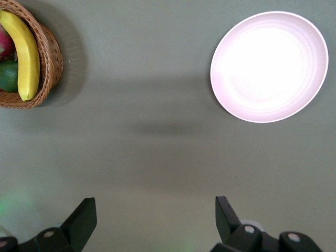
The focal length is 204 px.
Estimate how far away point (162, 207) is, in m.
0.562
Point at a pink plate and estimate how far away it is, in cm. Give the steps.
Pixel: (269, 65)
Edge pixels: (231, 28), (307, 104)
Size in pixels = √((307 - 231)² + (104 - 28)²) = 107 px
Real size ≈ 19.8 cm
Depth = focal length · real size / size in pixels = 204 · 19.8 / 107 = 37.7 cm
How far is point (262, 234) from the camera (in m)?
0.100
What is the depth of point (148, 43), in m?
0.430
